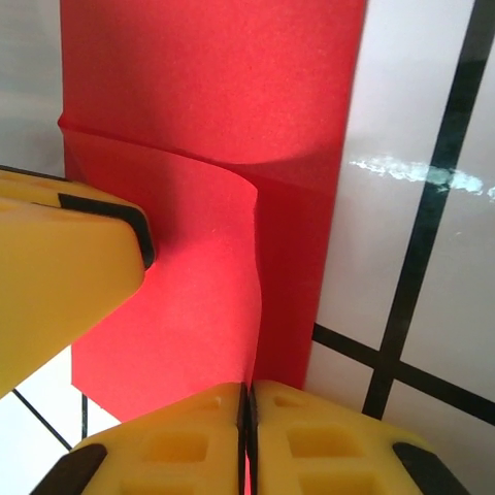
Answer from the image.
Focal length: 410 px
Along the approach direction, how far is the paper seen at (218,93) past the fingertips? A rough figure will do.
~28 millimeters
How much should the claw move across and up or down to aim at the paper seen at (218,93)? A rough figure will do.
left: 7 millimeters / up: 64 millimeters
